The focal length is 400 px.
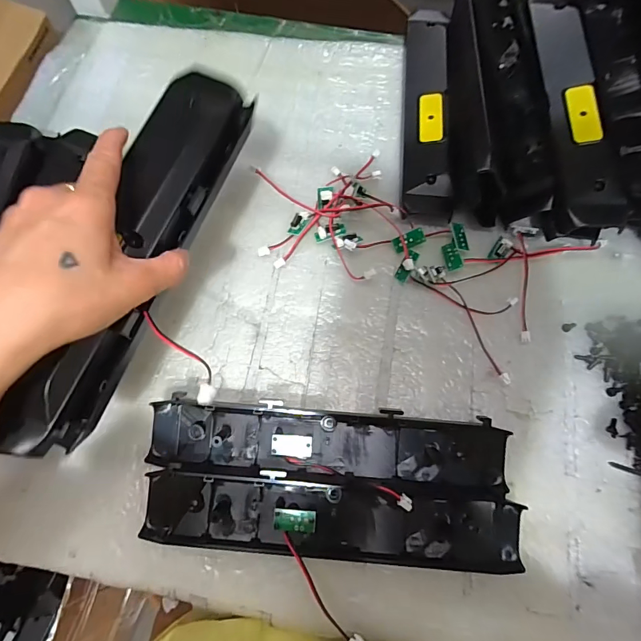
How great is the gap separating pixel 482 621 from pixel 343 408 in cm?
18.0

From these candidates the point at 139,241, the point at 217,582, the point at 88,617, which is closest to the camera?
the point at 139,241

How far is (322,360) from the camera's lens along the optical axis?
1.119 ft

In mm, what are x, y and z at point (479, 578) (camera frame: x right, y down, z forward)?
(117, 191, 293)

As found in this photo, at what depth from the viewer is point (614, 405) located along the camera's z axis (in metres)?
0.326

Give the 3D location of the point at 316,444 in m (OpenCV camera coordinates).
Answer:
(-0.003, 0.099, 0.316)

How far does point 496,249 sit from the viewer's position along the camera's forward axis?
0.366 meters

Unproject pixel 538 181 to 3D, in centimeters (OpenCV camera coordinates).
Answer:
(18.8, -11.9, 34.1)

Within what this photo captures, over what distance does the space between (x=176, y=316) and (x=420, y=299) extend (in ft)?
0.718

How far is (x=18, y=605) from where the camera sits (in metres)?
0.642

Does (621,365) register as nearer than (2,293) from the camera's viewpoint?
No

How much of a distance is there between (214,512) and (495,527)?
0.687 feet

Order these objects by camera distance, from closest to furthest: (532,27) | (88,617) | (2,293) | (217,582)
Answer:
(2,293) < (217,582) < (532,27) < (88,617)

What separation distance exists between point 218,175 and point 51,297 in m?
0.141

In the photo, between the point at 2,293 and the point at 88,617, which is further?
the point at 88,617

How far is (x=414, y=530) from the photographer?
0.987ft

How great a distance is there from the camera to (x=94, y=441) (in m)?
0.319

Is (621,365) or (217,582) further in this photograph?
(621,365)

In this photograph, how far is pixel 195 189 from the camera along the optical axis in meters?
0.267

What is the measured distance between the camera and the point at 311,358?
0.342 m

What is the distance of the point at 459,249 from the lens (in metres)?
0.360

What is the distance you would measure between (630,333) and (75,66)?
24.32 inches

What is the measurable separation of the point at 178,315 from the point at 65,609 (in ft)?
1.818
